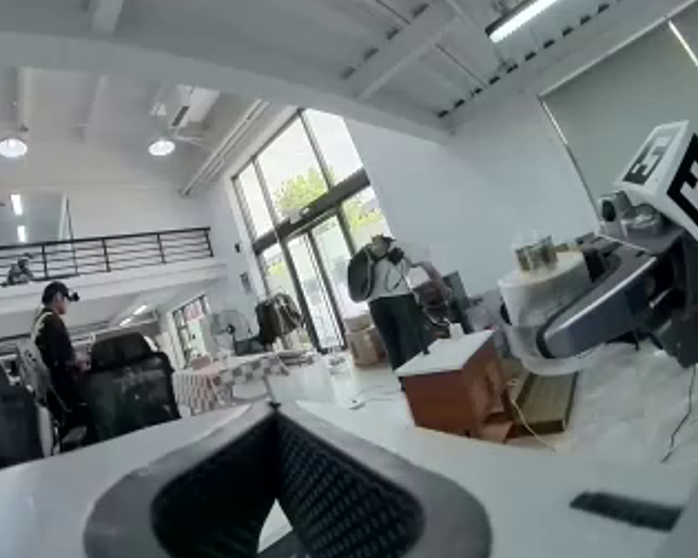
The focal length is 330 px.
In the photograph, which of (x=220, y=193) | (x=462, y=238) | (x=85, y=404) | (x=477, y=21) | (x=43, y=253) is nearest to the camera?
(x=85, y=404)

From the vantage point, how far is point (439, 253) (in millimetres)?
4460

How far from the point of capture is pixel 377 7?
1.802m

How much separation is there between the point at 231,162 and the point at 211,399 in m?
5.969

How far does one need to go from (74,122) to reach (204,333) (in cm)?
542.1

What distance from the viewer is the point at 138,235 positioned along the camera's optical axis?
20.184 feet

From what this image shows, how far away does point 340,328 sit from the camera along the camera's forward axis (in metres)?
6.238

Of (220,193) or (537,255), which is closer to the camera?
(537,255)

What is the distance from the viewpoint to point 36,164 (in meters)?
4.782

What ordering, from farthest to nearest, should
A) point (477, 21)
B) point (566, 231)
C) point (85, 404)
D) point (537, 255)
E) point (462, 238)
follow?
point (462, 238), point (566, 231), point (477, 21), point (85, 404), point (537, 255)

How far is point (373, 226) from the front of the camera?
17.856 feet

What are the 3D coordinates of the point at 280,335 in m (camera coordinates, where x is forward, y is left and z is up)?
(6.364, 1.295, -1.112)

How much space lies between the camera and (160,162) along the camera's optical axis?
6.937 metres

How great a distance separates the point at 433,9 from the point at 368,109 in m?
0.943

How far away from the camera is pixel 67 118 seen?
4.698 m

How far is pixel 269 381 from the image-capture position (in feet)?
8.787

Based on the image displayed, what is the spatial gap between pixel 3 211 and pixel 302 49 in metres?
7.584

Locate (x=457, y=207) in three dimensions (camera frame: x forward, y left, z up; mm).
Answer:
(4216, -1390, 884)

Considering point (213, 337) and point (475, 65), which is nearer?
point (475, 65)

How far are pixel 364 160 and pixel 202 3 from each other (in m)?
3.724

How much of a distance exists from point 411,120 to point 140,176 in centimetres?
649.3

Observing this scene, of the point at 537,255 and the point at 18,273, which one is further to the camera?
the point at 18,273

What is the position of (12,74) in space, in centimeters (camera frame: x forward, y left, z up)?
(320.8, 561.1, 349.1)
